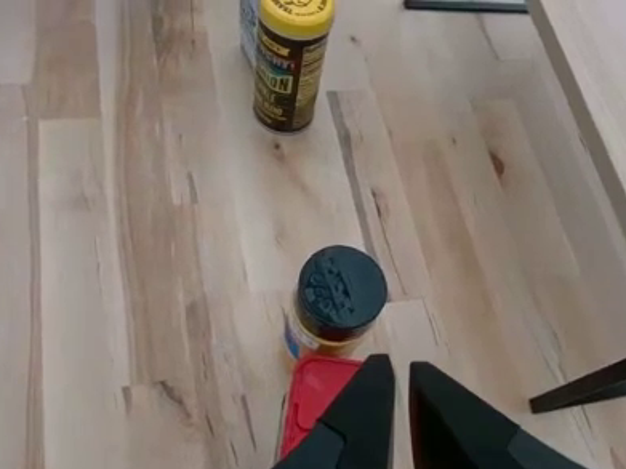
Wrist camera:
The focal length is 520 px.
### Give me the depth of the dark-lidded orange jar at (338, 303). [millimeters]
252

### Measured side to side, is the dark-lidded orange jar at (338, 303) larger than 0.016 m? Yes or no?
yes

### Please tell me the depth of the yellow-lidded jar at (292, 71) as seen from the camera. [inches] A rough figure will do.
14

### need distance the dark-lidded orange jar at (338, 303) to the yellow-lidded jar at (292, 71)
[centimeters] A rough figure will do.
19

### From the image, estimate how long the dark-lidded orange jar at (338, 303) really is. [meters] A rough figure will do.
0.06

